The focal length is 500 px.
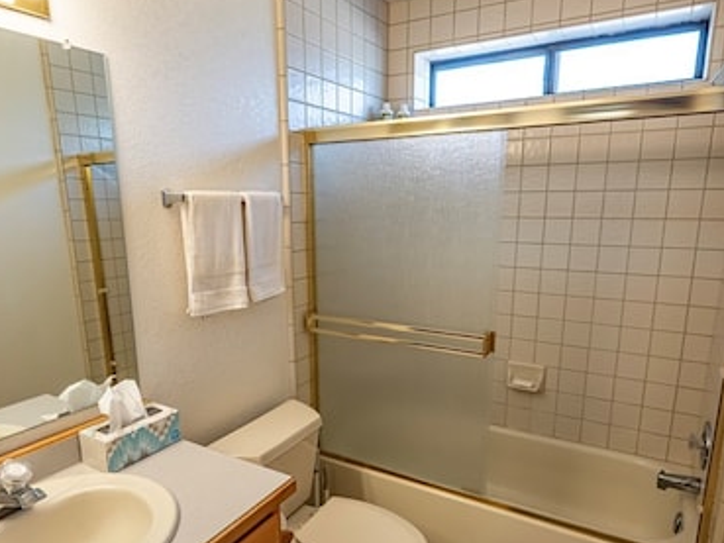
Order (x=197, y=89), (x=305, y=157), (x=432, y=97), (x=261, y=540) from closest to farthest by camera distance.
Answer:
(x=261, y=540), (x=197, y=89), (x=305, y=157), (x=432, y=97)

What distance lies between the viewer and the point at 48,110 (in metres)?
1.23

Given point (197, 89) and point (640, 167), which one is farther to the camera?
point (640, 167)

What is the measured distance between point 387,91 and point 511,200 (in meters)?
0.85

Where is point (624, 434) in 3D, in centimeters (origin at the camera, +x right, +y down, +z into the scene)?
(121, 76, 228)

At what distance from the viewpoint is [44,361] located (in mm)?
1223

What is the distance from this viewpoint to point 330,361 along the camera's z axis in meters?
2.18

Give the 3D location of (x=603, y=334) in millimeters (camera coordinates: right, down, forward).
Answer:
(1101, 298, 2288)

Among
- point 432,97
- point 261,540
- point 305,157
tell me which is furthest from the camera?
point 432,97

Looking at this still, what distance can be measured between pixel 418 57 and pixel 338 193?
0.94m

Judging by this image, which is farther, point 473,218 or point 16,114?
point 473,218

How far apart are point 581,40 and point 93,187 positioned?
6.87 ft

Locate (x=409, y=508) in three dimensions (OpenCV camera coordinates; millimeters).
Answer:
(195, 995, 2003)

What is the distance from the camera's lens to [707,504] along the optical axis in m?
1.52

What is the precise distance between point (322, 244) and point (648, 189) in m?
1.39

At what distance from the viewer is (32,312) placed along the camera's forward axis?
1.20m

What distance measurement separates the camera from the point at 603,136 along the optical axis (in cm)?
220

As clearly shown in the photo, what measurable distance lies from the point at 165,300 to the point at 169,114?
1.84ft

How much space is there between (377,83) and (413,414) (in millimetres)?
1611

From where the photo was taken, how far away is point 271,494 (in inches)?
44.6

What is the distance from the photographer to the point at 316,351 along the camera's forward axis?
220 centimetres

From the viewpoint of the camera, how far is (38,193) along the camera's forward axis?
1.21m

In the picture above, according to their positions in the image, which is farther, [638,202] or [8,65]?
[638,202]
